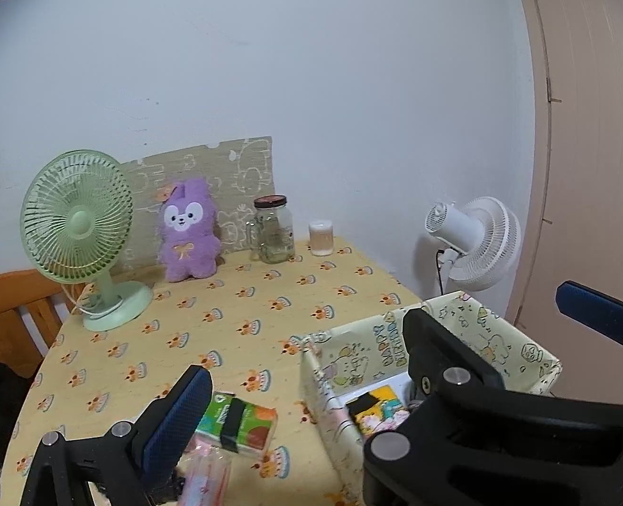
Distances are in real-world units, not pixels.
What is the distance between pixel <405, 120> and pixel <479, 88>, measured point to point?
approx. 364 mm
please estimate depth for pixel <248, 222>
approx. 722 mm
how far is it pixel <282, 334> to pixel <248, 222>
approx. 386 mm
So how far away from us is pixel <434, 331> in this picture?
approx. 84 mm
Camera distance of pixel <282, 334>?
approx. 411 mm
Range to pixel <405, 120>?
approx. 752 mm
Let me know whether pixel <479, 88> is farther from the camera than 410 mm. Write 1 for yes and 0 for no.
1
